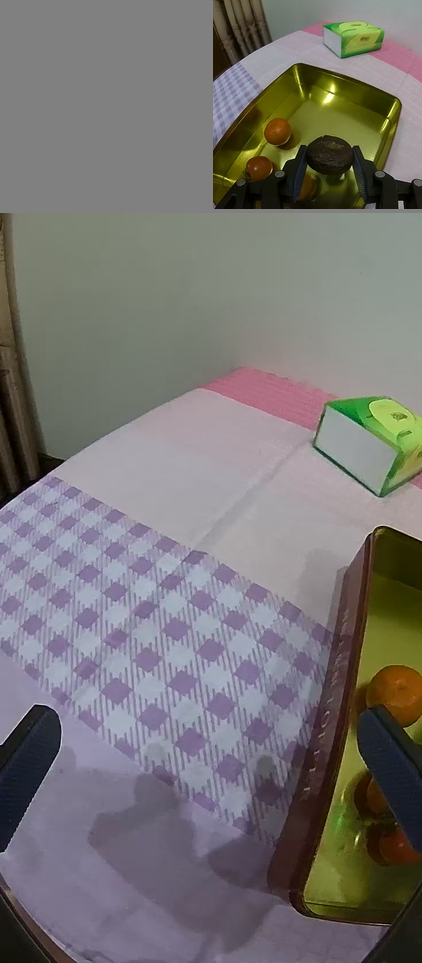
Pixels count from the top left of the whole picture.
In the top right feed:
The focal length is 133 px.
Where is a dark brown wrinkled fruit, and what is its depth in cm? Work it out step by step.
Position in the image: (329, 158)
Edges: (306, 154), (353, 156)
Span in the image = √((353 − 306)² + (156 − 154)²) = 47 px
Physical span ≈ 3.8 cm
Depth = focal length × physical span ÷ span in the image = 133 × 3.8 ÷ 47 = 10.8 cm
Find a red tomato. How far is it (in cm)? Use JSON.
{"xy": [259, 168], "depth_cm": 13.2}
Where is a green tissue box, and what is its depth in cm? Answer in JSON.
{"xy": [353, 38], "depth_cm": 25.6}
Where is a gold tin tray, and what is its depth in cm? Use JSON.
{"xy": [346, 95], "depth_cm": 20.7}
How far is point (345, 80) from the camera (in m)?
0.181
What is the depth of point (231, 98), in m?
0.238
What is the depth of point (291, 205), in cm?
10.4
